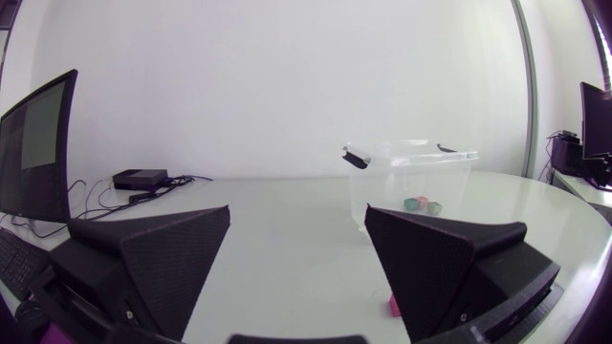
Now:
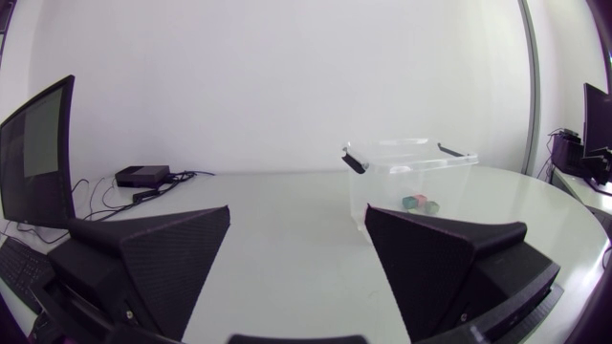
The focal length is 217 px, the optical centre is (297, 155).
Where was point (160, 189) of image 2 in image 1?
[157, 192]
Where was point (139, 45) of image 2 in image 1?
[141, 49]
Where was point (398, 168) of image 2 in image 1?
[399, 162]
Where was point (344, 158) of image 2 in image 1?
[345, 156]
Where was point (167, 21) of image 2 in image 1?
[170, 26]
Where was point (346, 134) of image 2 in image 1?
[345, 139]
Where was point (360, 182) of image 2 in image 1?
[361, 183]
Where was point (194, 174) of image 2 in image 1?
[192, 179]
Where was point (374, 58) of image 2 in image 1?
[372, 64]
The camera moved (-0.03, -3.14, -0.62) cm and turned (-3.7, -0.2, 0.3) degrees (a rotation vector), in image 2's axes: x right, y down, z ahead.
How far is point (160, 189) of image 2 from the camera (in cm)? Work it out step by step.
Match in image 1: (157, 192)
Lens distortion: too large to triangulate
Depth: about 66.7 cm
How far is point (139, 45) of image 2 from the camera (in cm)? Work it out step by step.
Match in image 1: (141, 49)
Lens distortion: too large to triangulate
Depth: about 66.9 cm
